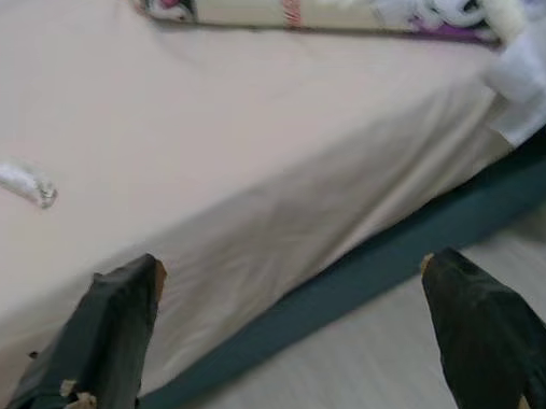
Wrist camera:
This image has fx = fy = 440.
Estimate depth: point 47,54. 78.4 centimeters
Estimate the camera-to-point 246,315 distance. 59.2 centimeters
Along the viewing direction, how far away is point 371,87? 56.2 centimeters
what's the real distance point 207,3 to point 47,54 33.3 centimeters
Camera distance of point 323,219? 55.7 centimeters
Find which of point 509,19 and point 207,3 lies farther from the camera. point 207,3
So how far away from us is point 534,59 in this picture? 52.0 centimeters
